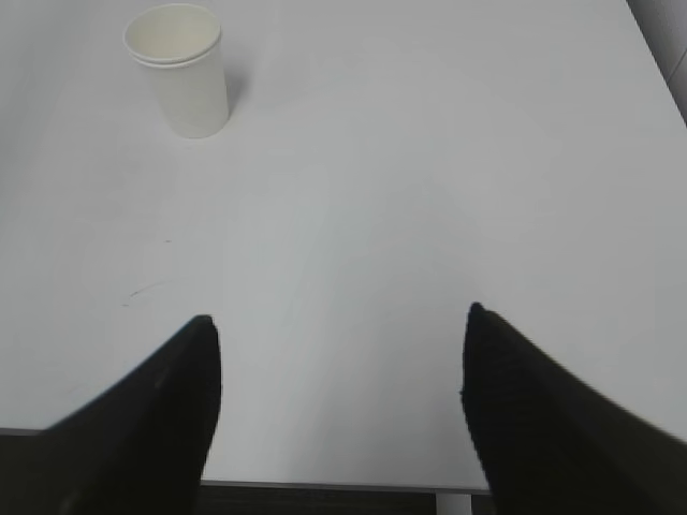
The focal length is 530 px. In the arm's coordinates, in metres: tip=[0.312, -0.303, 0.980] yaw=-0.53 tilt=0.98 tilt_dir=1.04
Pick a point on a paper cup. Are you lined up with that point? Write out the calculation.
Paper cup: at (173, 40)
Where the gripper would land, going straight down: (335, 480)
Offset right in the image ≈ -0.129 m
Offset up in the image ≈ 0.330 m
Image right, in the arm's axes = (cos(yaw), sin(yaw)) = (cos(-0.53), sin(-0.53)) = (0.863, -0.506)
Image up, in the arm's axes = (-sin(yaw), cos(yaw)) = (0.506, 0.863)
Move = offset right × image right + offset up × image up = -0.129 × (0.863, -0.506) + 0.330 × (0.506, 0.863) = (0.056, 0.350) m
New position = tip + move = (0.312, -0.303) + (0.056, 0.350) = (0.368, 0.047) m
Distance to move = √(0.056² + 0.350²) = 0.354 m
Lined up (within 0.02 m)? 0.354 ≥ 0.02, so no
